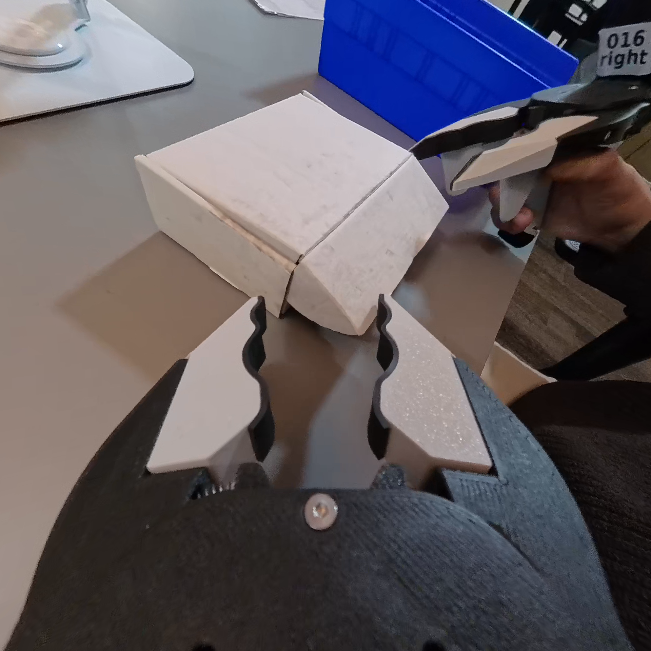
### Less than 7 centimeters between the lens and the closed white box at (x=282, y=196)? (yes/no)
no

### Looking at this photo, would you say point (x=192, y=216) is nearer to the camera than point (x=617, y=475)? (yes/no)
yes

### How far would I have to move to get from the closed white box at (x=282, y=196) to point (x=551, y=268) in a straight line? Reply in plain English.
approx 211.2 centimeters

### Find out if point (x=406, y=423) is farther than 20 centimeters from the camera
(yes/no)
no

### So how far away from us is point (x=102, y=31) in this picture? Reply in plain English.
Point (x=102, y=31) sits about 26.6 centimeters away.

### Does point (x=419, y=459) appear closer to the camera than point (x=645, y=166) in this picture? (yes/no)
yes

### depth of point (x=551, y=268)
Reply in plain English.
168.9 centimeters or so.

